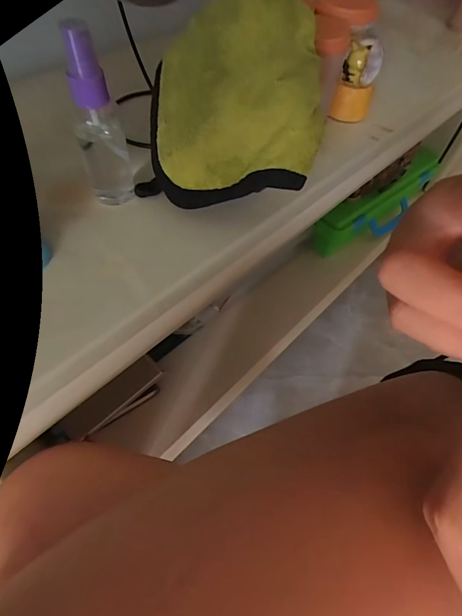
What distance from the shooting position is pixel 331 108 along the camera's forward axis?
0.36 metres

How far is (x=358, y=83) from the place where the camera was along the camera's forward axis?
35.2 centimetres

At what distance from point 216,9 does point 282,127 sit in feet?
0.32

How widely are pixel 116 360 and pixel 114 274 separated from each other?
0.06 metres

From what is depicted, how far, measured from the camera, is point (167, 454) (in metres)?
0.52

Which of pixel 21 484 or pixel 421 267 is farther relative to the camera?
pixel 21 484

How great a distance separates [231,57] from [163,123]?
0.06m

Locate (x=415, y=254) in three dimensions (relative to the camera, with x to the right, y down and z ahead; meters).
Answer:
(0.061, -0.017, 0.117)

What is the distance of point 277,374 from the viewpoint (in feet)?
2.36

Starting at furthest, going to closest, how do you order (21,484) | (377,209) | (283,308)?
1. (283,308)
2. (377,209)
3. (21,484)

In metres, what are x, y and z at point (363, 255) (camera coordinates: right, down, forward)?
(0.279, -0.111, 0.753)

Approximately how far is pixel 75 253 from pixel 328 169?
0.23m

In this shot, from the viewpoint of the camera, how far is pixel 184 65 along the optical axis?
24.2cm

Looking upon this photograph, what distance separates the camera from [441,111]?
0.44 metres

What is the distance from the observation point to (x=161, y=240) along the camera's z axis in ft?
0.88

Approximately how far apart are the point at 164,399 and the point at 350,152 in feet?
1.42

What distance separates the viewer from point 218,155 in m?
0.24

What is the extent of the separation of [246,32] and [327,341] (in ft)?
2.06

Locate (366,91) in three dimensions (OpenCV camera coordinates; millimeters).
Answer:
(136, -216, 356)

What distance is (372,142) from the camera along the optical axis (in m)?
0.35

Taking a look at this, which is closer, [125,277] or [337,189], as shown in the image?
[125,277]

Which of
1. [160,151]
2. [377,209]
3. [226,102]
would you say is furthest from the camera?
[377,209]

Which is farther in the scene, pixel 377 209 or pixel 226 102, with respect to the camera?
pixel 377 209
